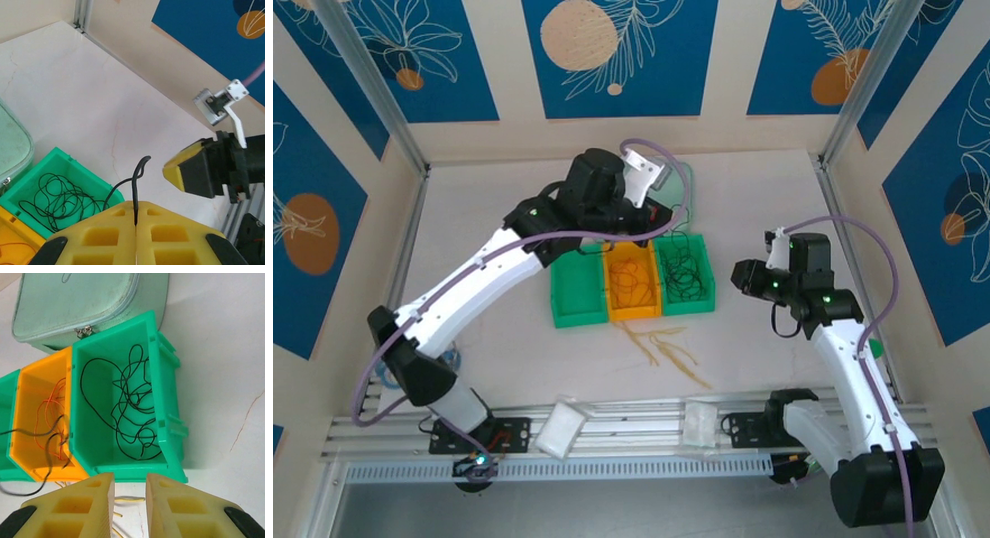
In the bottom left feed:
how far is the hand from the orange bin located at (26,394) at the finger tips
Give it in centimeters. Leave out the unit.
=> 30.0
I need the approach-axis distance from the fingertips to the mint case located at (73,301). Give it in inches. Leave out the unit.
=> 10.2
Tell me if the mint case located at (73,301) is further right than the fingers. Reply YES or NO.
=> NO
